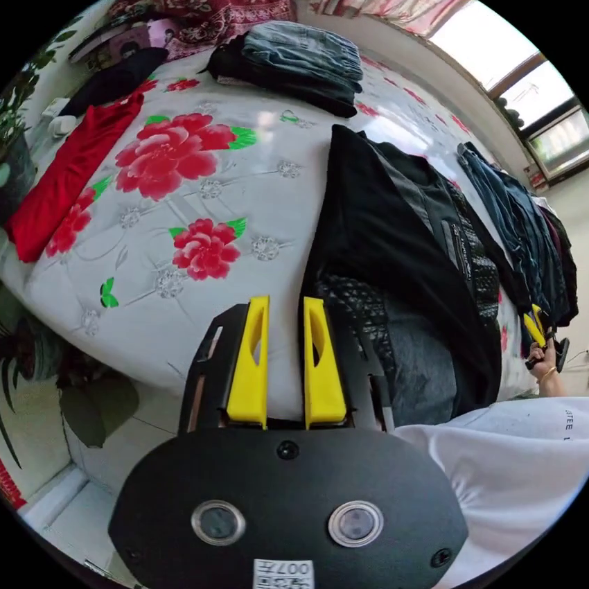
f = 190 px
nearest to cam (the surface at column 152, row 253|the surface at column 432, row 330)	The surface at column 152, row 253.
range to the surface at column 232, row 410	6.0 cm.
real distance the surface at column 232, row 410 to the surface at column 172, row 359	17.2 cm.
